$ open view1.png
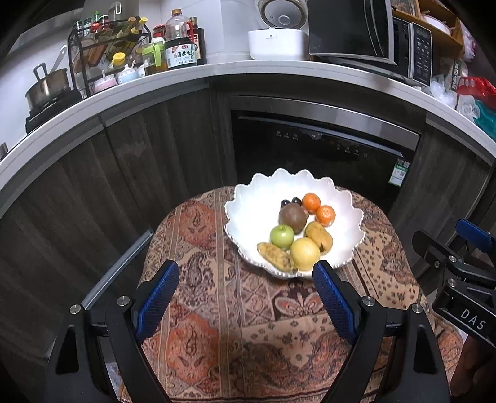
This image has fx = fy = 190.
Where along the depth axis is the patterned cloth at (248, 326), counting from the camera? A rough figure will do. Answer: about 27 cm
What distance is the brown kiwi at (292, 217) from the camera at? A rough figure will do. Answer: about 38 cm
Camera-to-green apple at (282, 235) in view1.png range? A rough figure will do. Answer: about 35 cm
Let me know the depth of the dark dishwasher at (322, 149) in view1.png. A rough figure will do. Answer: about 51 cm
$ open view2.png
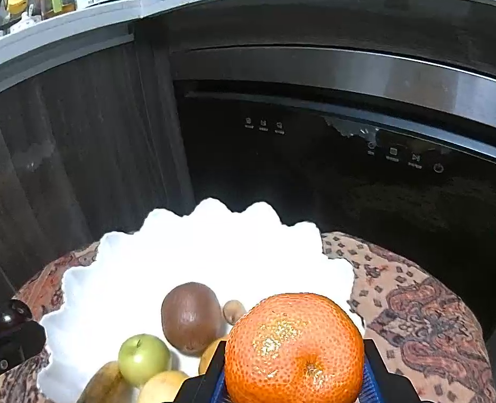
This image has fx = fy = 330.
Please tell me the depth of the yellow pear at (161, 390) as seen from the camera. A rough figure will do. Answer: about 19 cm
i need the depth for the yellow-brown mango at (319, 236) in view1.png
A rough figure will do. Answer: about 34 cm
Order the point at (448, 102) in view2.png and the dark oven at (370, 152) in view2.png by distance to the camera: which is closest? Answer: the point at (448, 102) in view2.png
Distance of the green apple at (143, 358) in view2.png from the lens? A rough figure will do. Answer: about 23 cm
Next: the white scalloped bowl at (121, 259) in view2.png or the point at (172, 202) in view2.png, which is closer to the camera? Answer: the white scalloped bowl at (121, 259) in view2.png
